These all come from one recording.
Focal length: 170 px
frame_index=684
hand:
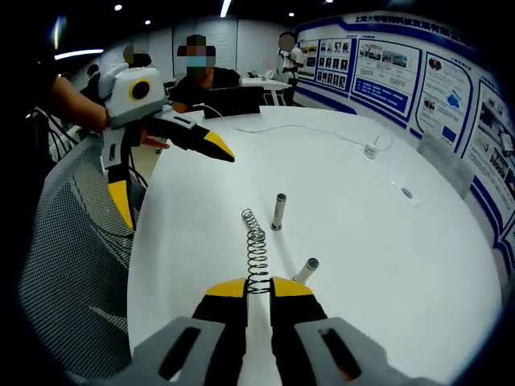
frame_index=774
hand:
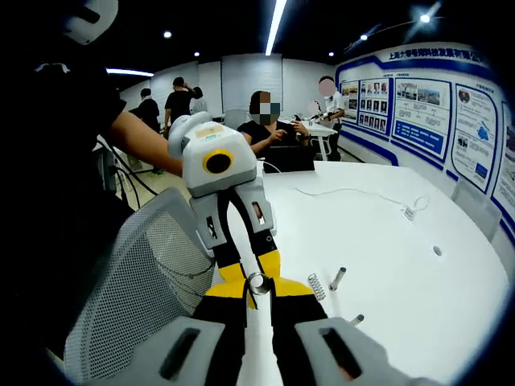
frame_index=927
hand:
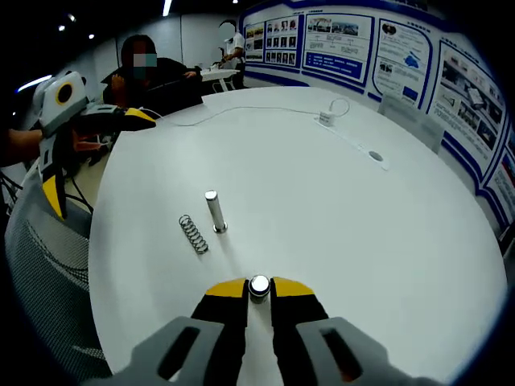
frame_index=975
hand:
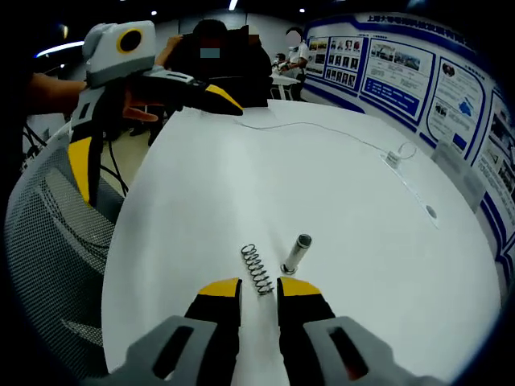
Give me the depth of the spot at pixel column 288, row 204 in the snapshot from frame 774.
50.4 centimeters
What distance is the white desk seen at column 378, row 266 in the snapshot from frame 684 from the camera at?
19.1 centimeters
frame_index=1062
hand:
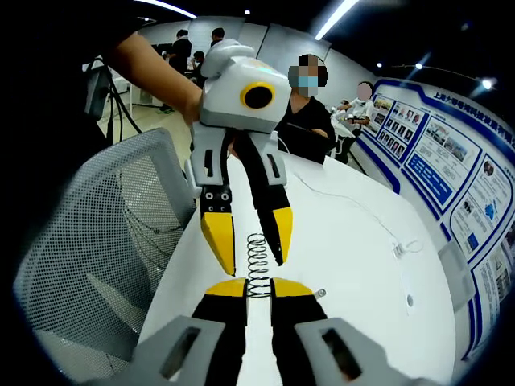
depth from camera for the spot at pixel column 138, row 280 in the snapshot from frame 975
12.9 centimeters
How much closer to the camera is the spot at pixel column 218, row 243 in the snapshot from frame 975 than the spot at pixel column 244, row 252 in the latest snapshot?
10.2 centimeters
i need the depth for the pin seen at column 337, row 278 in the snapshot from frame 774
23.8 centimeters
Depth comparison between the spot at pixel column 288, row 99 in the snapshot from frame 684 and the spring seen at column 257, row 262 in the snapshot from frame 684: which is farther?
The spot at pixel column 288, row 99 in the snapshot from frame 684
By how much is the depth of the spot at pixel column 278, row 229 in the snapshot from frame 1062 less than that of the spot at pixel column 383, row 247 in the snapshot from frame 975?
4.3 centimeters
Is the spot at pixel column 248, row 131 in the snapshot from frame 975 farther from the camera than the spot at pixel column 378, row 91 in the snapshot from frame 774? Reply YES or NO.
NO
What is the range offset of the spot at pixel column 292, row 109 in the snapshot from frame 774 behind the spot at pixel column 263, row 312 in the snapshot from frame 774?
393.7 centimeters
